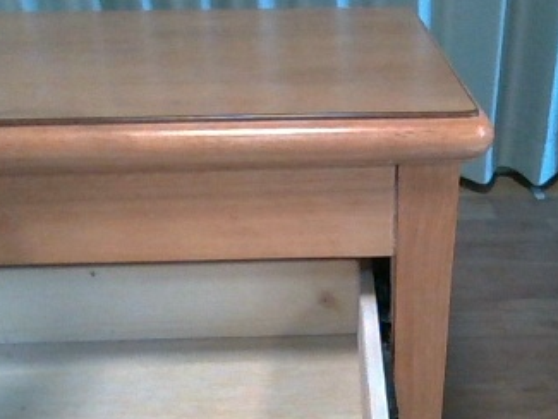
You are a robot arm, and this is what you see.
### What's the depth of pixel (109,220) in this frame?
Around 42cm

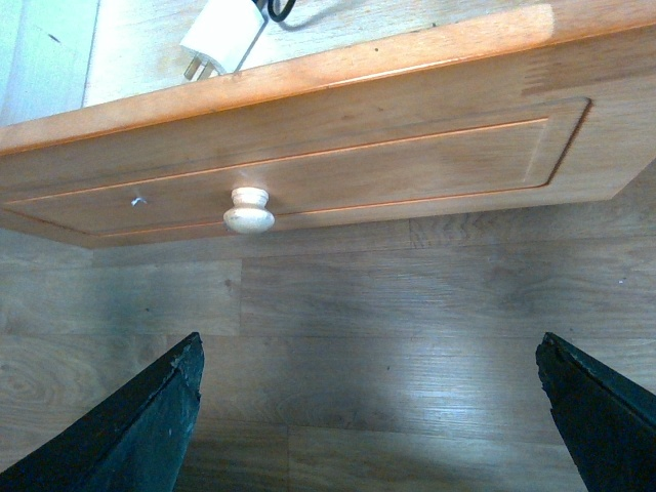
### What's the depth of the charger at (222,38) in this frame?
Around 27cm

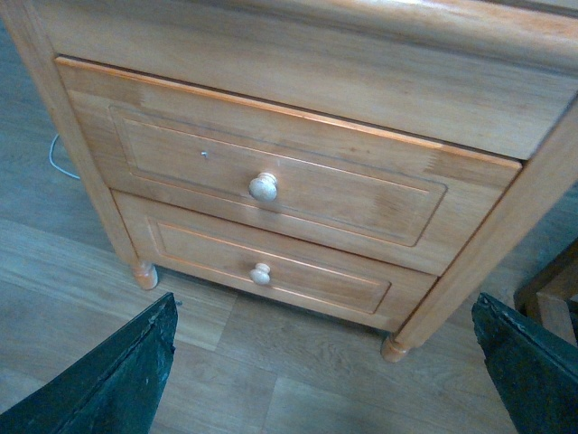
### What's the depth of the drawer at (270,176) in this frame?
Around 32cm

